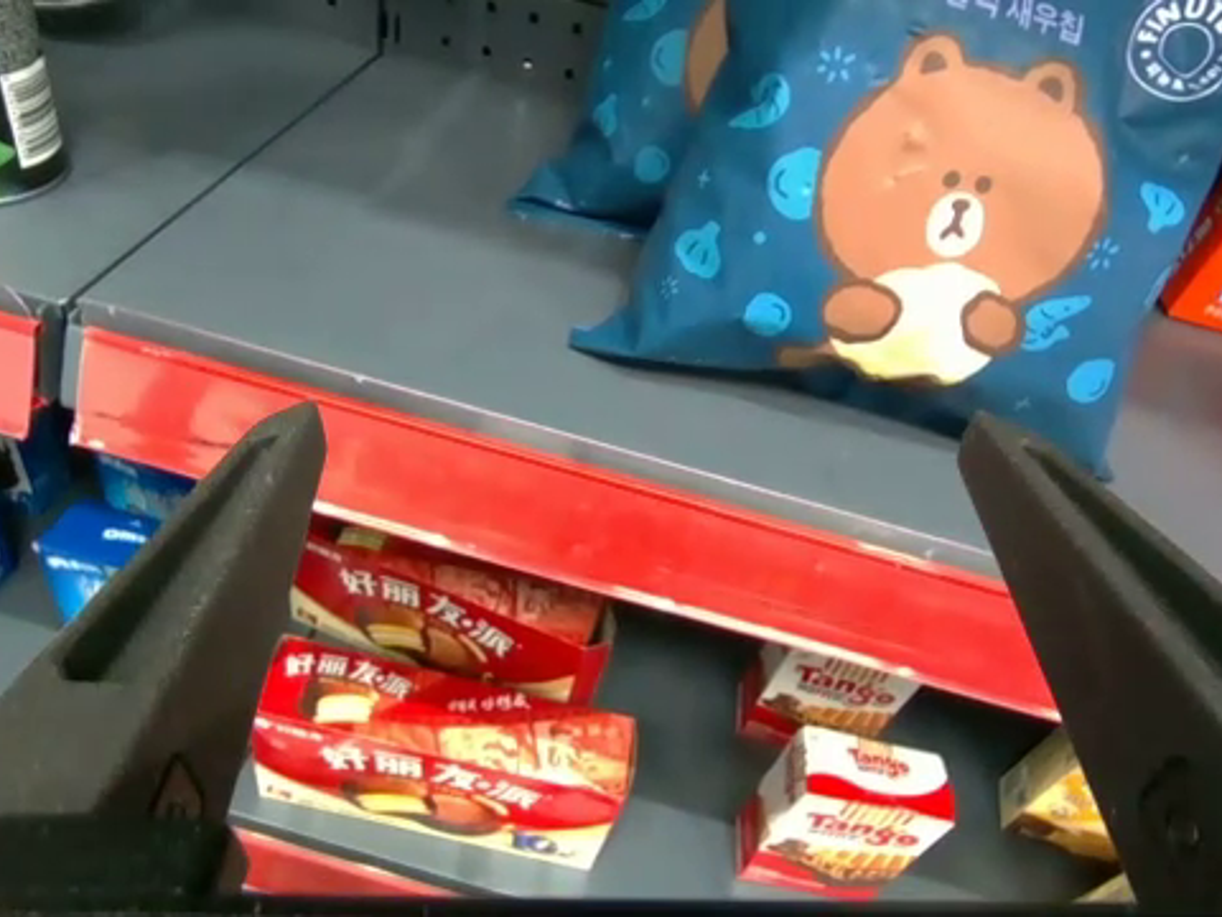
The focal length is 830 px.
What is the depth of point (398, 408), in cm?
26.3
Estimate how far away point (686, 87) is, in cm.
30.8
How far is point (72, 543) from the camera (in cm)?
51.8
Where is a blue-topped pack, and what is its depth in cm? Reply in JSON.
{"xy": [953, 161], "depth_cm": 23.5}
